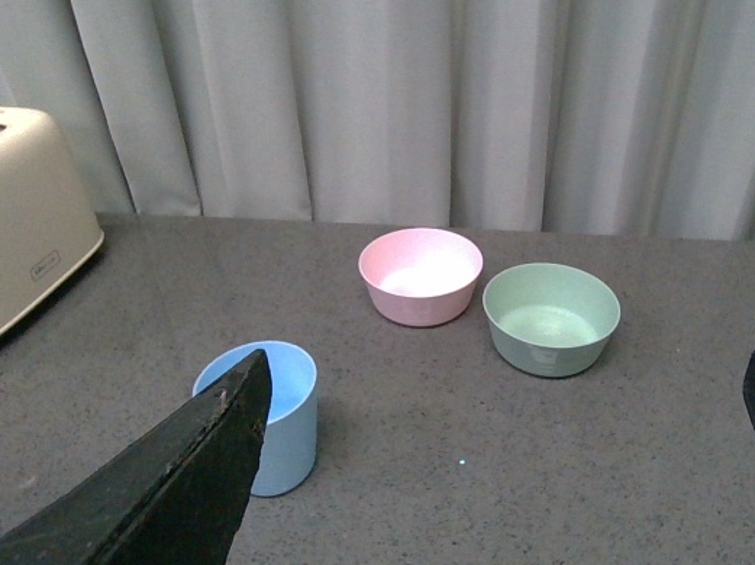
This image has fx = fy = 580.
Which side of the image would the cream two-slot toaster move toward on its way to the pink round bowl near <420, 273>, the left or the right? Right.
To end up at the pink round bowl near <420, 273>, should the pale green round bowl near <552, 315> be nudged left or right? Left.
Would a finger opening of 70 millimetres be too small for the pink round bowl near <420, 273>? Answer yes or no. Yes.
